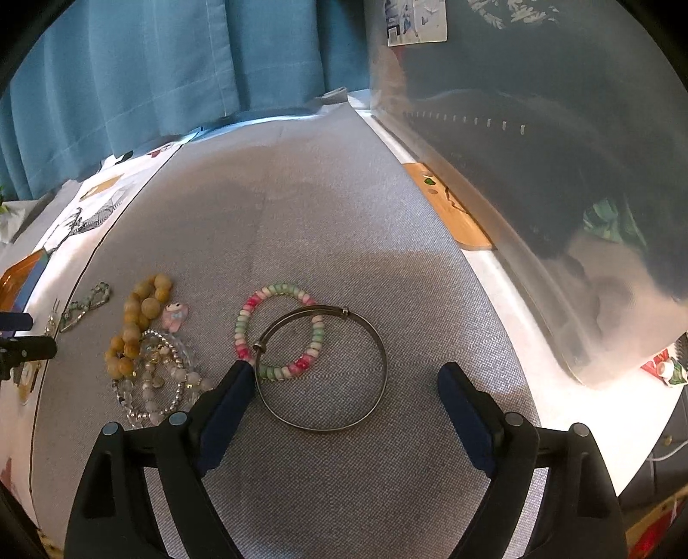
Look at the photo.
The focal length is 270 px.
The depth of the surface at x=408, y=340 is 126mm.
The distance from the camera to the surface at x=535, y=414 is 93mm.
The surface at x=568, y=343 lies at roughly 108mm from the camera.
Out of the surface at x=208, y=118 and the surface at x=408, y=407, closest to the camera is the surface at x=408, y=407.
The surface at x=536, y=361 is at a depth of 123mm.
In this image, the depth of the surface at x=287, y=138 is roughly 330mm.
